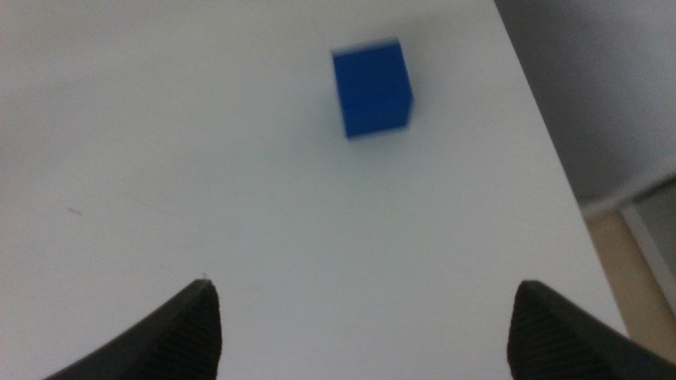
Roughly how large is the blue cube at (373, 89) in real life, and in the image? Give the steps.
Physical size ≈ 6.2 cm
Endpoints: (365, 47), (382, 130)
Size in pixels = sqrt((382 - 365)^2 + (130 - 47)^2) = 85 px
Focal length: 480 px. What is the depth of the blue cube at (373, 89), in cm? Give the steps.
Distance from the camera = focal length * physical size / size in pixels = 480 * 6.2 / 85 = 35.0 cm
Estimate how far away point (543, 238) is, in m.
0.335
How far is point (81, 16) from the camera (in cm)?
42.6
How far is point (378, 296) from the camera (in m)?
0.332
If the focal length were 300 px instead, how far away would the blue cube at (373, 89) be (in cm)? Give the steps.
Distance from the camera = focal length * physical size / size in pixels = 300 * 6.2 / 85 = 21.9 cm
